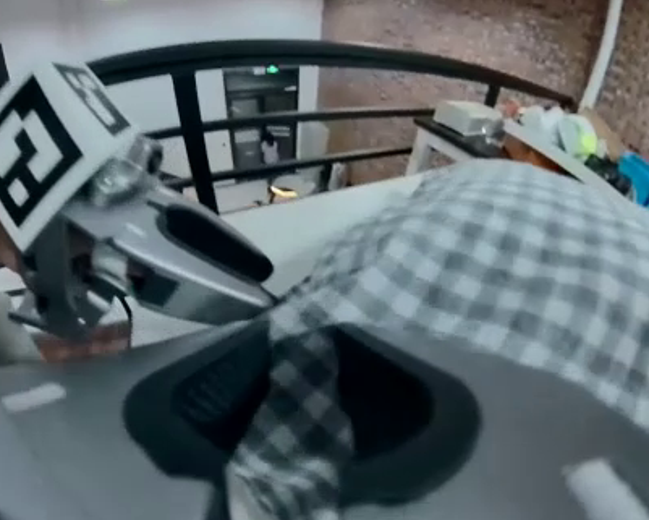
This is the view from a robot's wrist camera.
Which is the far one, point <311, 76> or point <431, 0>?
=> point <311, 76>
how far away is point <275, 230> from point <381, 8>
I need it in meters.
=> ~4.88 m
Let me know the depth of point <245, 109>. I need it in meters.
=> ~5.19 m
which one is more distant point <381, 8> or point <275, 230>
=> point <381, 8>
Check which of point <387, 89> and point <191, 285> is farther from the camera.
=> point <387, 89>
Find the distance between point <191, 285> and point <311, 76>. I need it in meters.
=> ~7.00 m
